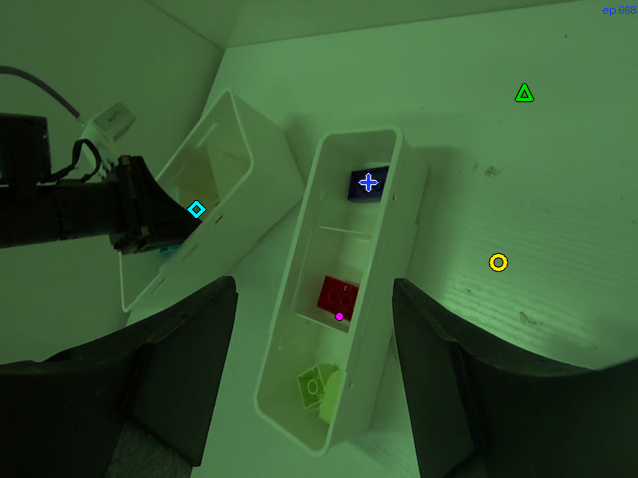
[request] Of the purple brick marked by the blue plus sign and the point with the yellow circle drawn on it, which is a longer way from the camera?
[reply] purple brick marked by the blue plus sign
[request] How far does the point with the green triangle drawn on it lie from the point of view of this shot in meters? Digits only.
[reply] 0.315
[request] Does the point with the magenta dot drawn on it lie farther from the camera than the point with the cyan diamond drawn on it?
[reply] no
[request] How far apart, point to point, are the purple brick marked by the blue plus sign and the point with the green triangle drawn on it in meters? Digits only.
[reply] 0.154
